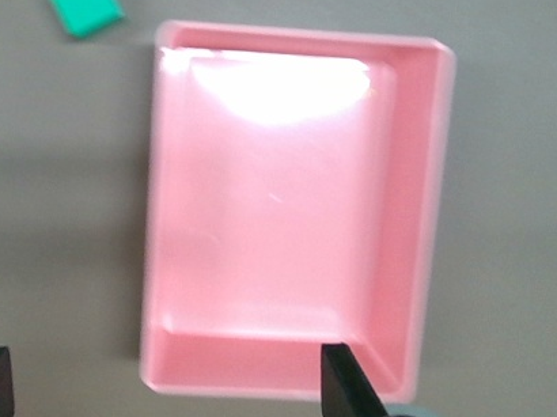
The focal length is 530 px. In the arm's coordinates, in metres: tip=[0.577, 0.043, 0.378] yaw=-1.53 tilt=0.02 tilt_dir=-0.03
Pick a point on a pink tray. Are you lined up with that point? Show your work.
Pink tray: pixel (299, 139)
Where the gripper would land: (187, 182)
Error right in the picture ≈ 0.116 m
Error up in the picture ≈ 0.042 m
Picture right, in the arm's axes = (cos(yaw), sin(yaw)) = (cos(-1.53), sin(-1.53)) = (0.041, -0.999)
Picture up, in the arm's axes = (-sin(yaw), cos(yaw)) = (0.999, 0.041)
Move = error right · picture right + error up · picture up = 0.116 · (0.041, -0.999) + 0.042 · (0.999, 0.041) = (0.047, -0.114) m
Target = tip + move = (0.577, 0.043) + (0.047, -0.114) = (0.624, -0.071) m
Length of the move = √(0.047² + (-0.114)²) = 0.123 m
Lined up (within 0.02 m)? 0.123 ≥ 0.02, so no
